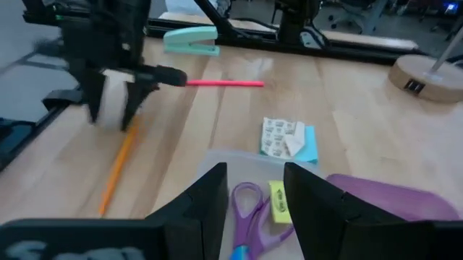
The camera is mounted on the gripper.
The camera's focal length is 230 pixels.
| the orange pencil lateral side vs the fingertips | left |
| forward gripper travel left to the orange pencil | 16.2 cm |
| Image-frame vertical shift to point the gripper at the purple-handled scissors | down |
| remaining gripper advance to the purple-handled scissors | 7.0 cm |
